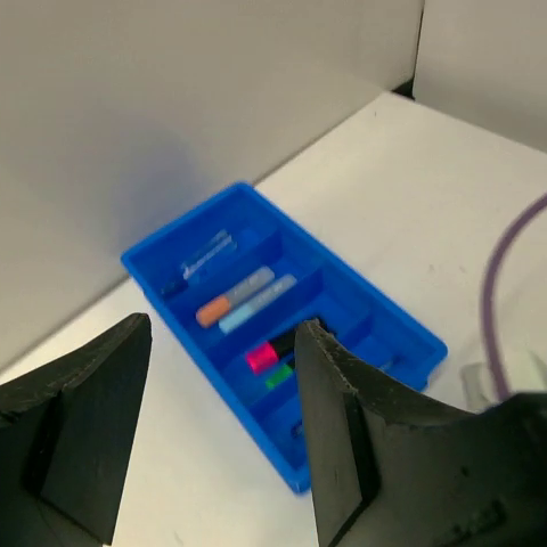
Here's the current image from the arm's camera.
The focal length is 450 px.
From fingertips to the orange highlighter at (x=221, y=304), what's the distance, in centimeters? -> Around 42.3 centimeters, I'd say.
